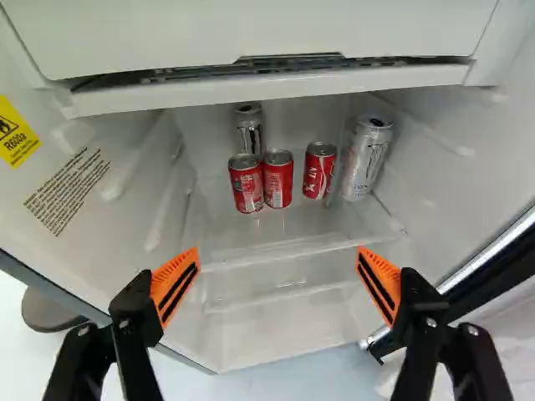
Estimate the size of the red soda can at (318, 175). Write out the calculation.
True size: about 11.1 cm
Edge pixels: (316, 199), (322, 143)
Size in pixels = sqrt((322 - 316)^2 + (199 - 143)^2) = 56 px
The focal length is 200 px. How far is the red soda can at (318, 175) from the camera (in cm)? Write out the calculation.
Distance from the camera = focal length * true size / size in pixels = 200 * 11.1 / 56 = 39.6 cm
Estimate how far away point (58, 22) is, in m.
0.105
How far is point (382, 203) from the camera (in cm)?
40.0
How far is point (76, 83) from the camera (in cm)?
14.4
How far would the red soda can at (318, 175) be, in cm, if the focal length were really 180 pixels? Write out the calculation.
Distance from the camera = focal length * true size / size in pixels = 180 * 11.1 / 56 = 35.7 cm
